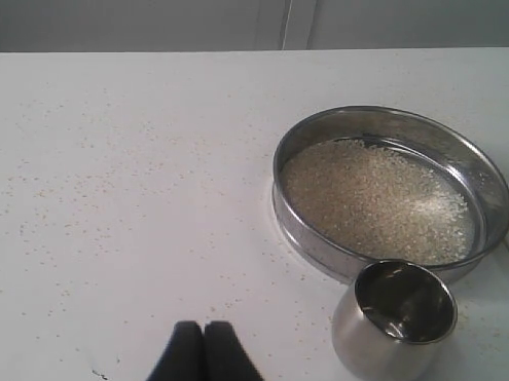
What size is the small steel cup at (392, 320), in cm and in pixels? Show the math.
Physical span ≈ 9.1 cm
Opposite edges: (355, 374), (428, 270)
Apparent span = √((428 − 355)² + (374 − 270)²) = 127 px
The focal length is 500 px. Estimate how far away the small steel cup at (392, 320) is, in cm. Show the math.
Depth = focal length × physical span ÷ apparent span = 500 × 9.1 ÷ 127 = 35.8 cm
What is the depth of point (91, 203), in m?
0.487
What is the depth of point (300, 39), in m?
1.094
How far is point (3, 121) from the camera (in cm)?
56.7
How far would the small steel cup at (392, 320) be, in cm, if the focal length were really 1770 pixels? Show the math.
Depth = focal length × physical span ÷ apparent span = 1770 × 9.1 ÷ 127 = 126.8 cm
